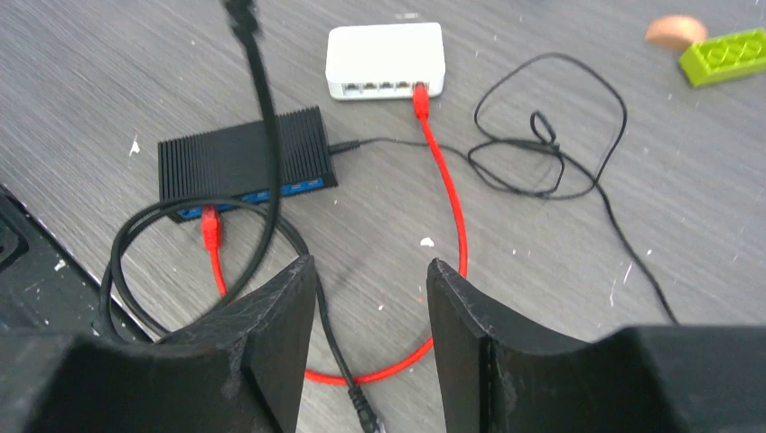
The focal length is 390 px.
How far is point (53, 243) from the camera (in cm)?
32.9
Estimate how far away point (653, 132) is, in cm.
33.5
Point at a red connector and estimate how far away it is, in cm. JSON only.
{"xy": [211, 218], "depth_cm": 30.9}
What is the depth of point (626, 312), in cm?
28.5
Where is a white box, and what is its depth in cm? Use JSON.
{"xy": [384, 58], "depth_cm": 34.0}
